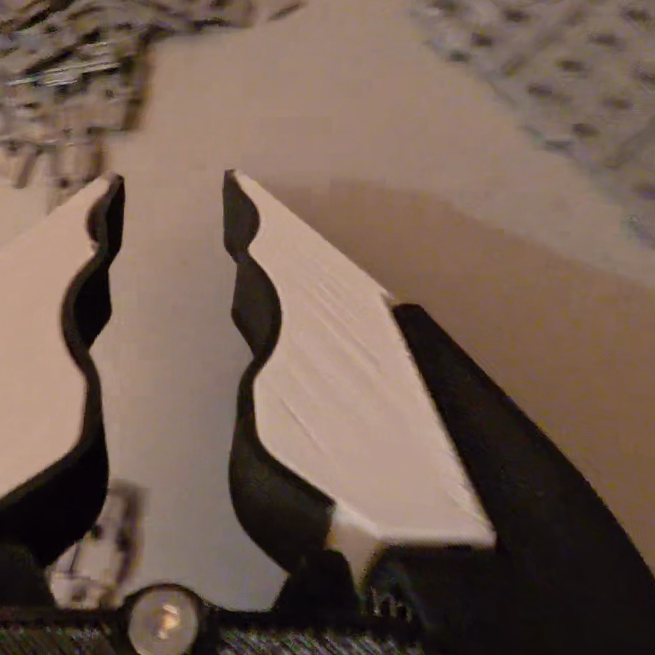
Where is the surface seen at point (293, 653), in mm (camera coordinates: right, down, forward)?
(-4, 26, 55)

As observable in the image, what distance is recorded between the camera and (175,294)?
0.18 meters

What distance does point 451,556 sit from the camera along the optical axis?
0.07 m

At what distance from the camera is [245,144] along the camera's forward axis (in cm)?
18.5

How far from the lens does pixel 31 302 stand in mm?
86

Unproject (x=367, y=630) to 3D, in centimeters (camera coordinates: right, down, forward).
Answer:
(0.2, 2.5, 5.9)

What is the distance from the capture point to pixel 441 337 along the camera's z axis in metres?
0.10

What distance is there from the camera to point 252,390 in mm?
82

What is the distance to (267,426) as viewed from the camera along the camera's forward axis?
0.255ft

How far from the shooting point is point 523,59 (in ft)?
0.62

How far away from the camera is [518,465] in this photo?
0.08 metres
